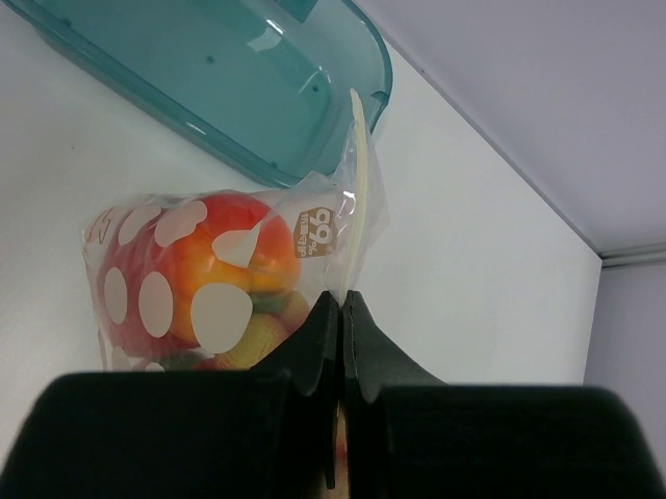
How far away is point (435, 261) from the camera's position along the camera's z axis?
1.903 ft

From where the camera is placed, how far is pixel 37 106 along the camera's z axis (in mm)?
359

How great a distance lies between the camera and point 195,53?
44.1 centimetres

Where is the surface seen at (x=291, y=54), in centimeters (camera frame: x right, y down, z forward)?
(-5.8, -24.4, 50.5)

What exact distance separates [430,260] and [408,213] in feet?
0.241

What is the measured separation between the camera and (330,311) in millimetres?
121

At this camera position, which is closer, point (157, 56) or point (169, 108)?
point (169, 108)

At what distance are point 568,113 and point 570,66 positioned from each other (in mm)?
83

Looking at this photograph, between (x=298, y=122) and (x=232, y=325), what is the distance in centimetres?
39.9

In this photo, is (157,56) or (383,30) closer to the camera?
(157,56)

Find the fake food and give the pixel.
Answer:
[234,255]

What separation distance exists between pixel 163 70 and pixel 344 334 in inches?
16.53

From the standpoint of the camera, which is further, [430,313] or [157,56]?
[430,313]

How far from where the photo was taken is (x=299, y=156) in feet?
1.610

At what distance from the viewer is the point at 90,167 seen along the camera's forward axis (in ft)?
1.221

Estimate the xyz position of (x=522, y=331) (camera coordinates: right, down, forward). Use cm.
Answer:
(30.0, 13.1, 65.6)

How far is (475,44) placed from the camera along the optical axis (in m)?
0.574

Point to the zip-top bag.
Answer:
[155,296]

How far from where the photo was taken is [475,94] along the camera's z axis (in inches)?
25.44
